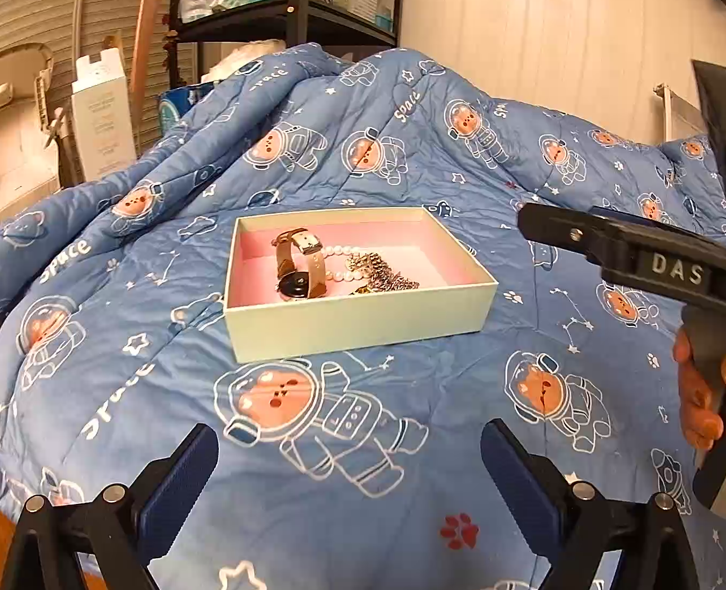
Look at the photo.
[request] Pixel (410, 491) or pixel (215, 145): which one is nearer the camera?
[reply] pixel (410, 491)
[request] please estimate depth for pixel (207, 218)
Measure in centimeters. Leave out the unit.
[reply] 39.7
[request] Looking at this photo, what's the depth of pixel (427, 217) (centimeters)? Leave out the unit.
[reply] 34.1
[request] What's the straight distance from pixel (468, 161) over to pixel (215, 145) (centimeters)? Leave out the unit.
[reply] 40.3
